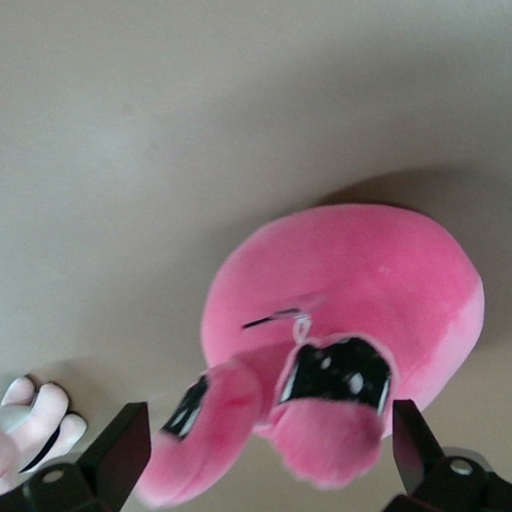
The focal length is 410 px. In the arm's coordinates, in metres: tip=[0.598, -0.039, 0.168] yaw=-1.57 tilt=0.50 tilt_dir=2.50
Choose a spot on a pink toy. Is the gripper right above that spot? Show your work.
Pink toy: at (345, 312)
Spot straight below the gripper: (278, 394)
Gap right in the image ≈ 0.017 m
Gap up in the image ≈ 0.009 m
Image right, in the arm's axes = (cos(yaw), sin(yaw)) = (cos(-1.57), sin(-1.57)) = (0.001, -1.000)
Image up, in the arm's axes = (-sin(yaw), cos(yaw)) = (1.000, 0.001)
Move = gap right × image right + gap up × image up = 0.017 × (0.001, -1.000) + 0.009 × (1.000, 0.001) = (0.009, -0.017) m
Target = tip + move = (0.598, -0.039) + (0.009, -0.017) = (0.607, -0.056) m
Distance to move = √(0.009² + (-0.017)²) = 0.019 m
Lined up (within 0.02 m)? 0.019 < 0.02, so yes
